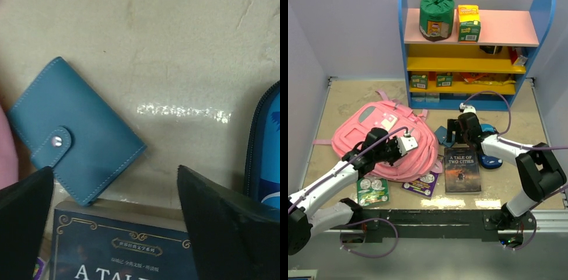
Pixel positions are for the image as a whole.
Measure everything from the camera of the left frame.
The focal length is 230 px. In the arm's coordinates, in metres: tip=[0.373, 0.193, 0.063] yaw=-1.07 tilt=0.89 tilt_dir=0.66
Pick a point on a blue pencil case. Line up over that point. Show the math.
Blue pencil case: pixel (278, 151)
Going straight down, the gripper lands at: (122, 166)
Gap right in the image ≈ 0.100 m
Gap up in the image ≈ 0.012 m
Image right, in the arm's axes = (cos(yaw), sin(yaw)) = (cos(-1.07), sin(-1.07)) = (0.480, -0.877)
Image up, in the arm's axes = (-sin(yaw), cos(yaw)) = (0.877, 0.480)
Move = gap right × image right + gap up × image up = 0.100 × (0.480, -0.877) + 0.012 × (0.877, 0.480) = (0.059, -0.082) m
Goal = tip + move = (0.373, 0.193) + (0.059, -0.082) = (0.432, 0.111) m
Distance to move = √(0.059² + (-0.082)²) = 0.101 m
Lined up before the move (within 0.02 m)? 0.101 ≥ 0.02, so no
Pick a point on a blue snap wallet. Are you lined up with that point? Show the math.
Blue snap wallet: pixel (77, 146)
Going straight down, the gripper lands at: (122, 166)
Gap right in the image ≈ -0.036 m
Gap up in the image ≈ 0.015 m
Image right, in the arm's axes = (cos(yaw), sin(yaw)) = (cos(-1.07), sin(-1.07)) = (0.480, -0.877)
Image up, in the arm's axes = (-sin(yaw), cos(yaw)) = (0.877, 0.480)
Move = gap right × image right + gap up × image up = -0.036 × (0.480, -0.877) + 0.015 × (0.877, 0.480) = (-0.004, 0.039) m
Goal = tip + move = (0.373, 0.193) + (-0.004, 0.039) = (0.369, 0.232) m
Distance to move = √((-0.004)² + 0.039²) = 0.039 m
Lined up (within 0.02 m)? 0.039 ≥ 0.02, so no
